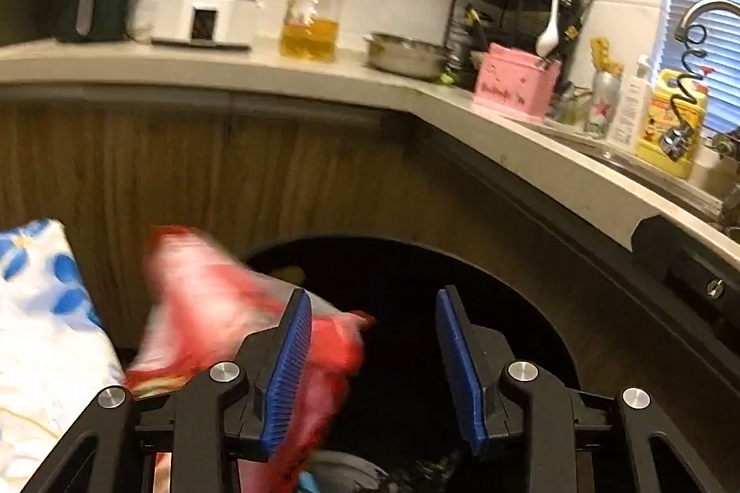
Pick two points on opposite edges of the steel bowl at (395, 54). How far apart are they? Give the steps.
True span ≈ 22.9 cm
Edges: (368, 48), (445, 66)
Span in the image = √((445 - 368)² + (66 - 48)²) = 79 px
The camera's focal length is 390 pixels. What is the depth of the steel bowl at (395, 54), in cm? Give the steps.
Depth = focal length × true span / span in the image = 390 × 22.9 / 79 = 113.1 cm
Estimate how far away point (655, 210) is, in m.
0.27
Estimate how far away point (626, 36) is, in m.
0.83
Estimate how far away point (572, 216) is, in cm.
39.7
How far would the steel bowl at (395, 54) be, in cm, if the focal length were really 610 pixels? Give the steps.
Depth = focal length × true span / span in the image = 610 × 22.9 / 79 = 176.8 cm
